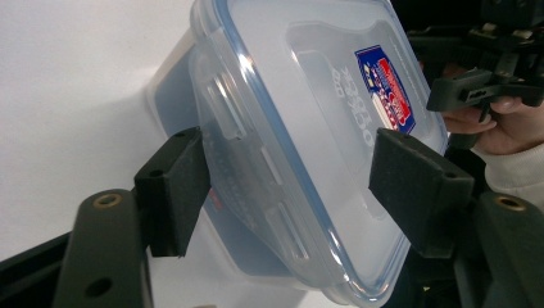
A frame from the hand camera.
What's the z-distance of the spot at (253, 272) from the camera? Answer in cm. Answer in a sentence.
That's 13.2 cm.
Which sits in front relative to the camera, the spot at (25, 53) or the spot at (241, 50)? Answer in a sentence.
The closer one is the spot at (241, 50).
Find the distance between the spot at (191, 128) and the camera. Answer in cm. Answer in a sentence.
I'd say 9.5 cm.
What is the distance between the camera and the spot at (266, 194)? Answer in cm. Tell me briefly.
8.9 cm, roughly.
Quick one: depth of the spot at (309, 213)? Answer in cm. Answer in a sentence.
The spot at (309, 213) sits about 8.4 cm away.
